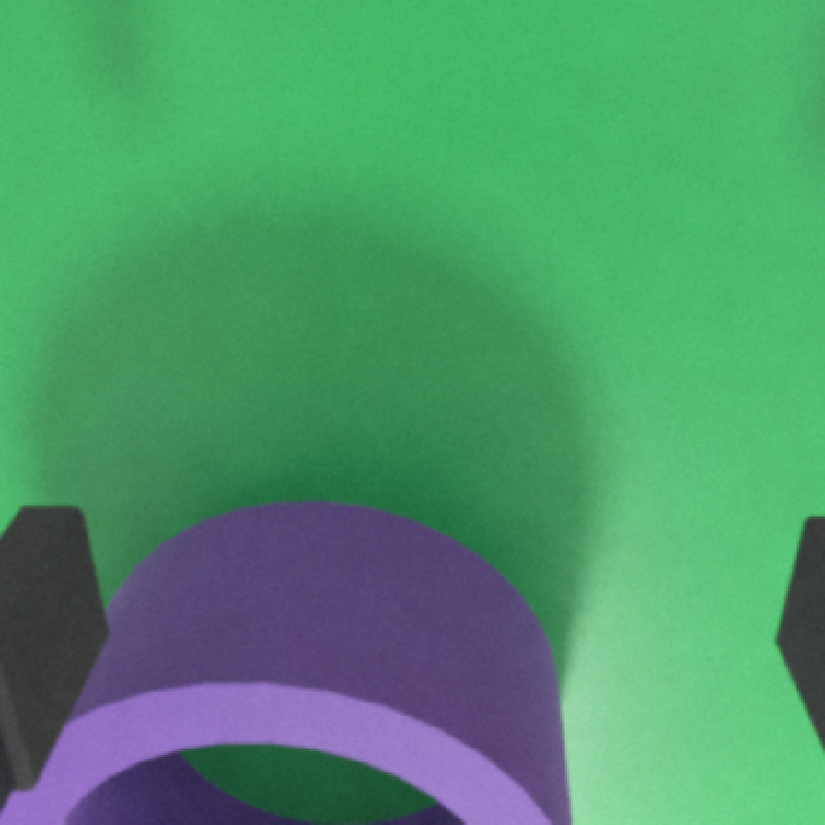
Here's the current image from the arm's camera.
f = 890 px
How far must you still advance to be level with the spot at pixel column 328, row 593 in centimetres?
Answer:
2
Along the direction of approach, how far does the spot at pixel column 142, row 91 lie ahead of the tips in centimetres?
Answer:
5
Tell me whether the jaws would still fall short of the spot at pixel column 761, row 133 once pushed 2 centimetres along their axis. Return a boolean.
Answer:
True
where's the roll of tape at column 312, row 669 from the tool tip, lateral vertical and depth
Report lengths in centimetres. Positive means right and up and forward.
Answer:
(-2, -2, +0)
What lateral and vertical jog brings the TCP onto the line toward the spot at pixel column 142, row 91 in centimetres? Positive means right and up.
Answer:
(-5, +5)
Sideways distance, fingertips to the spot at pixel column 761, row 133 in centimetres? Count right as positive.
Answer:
+5
